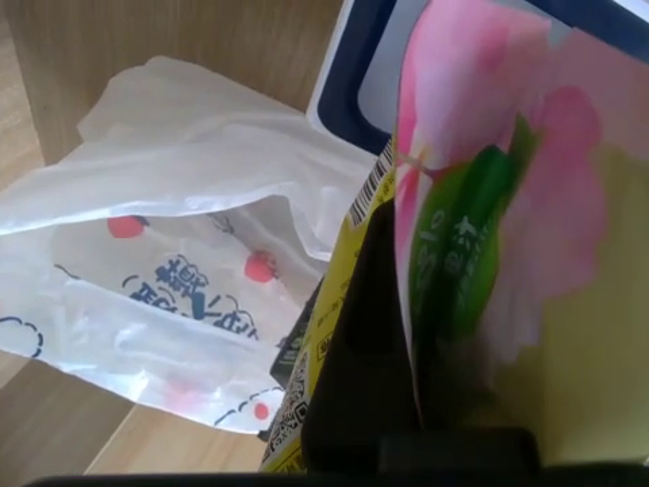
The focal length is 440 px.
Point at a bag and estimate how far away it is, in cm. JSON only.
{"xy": [143, 256], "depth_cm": 31.6}
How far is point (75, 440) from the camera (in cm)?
54.0
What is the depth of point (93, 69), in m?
0.287
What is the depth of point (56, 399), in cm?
55.2
